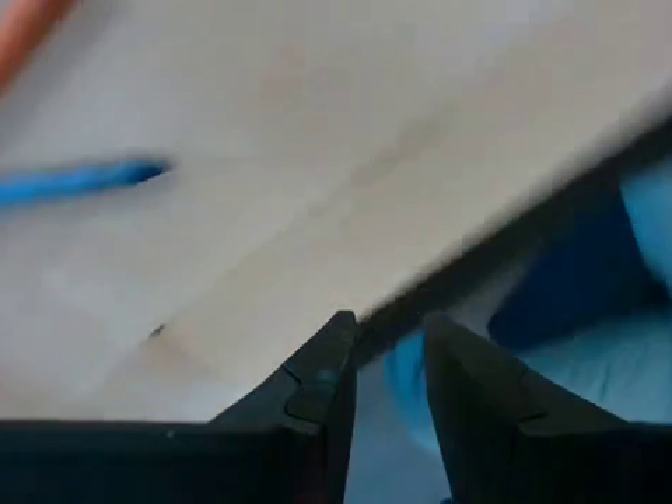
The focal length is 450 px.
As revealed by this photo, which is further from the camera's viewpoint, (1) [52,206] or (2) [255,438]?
(1) [52,206]

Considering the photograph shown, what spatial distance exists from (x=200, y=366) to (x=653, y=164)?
0.199m

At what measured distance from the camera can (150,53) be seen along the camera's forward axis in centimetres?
13.5

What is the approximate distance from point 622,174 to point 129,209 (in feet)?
0.592

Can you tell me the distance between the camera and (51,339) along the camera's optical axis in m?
0.181

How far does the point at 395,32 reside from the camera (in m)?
0.137

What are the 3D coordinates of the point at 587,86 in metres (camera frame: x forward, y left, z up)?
(0.150, -0.085, 0.056)

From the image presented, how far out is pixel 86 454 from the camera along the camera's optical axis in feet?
0.113

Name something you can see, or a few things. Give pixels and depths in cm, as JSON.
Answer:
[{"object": "blue crayon", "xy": [35, 189], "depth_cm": 15.1}]

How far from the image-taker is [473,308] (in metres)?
0.194

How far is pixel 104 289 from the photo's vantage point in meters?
0.172

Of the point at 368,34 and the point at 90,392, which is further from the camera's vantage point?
the point at 90,392

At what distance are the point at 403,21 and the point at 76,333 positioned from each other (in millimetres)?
166

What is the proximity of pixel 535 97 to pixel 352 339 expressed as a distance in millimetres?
114

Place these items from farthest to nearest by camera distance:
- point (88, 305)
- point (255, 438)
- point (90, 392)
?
point (90, 392) > point (88, 305) > point (255, 438)

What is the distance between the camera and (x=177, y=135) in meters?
0.147

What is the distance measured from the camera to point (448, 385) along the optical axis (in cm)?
8.1

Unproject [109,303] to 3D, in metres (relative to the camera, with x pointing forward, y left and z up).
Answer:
(0.176, 0.086, -0.020)
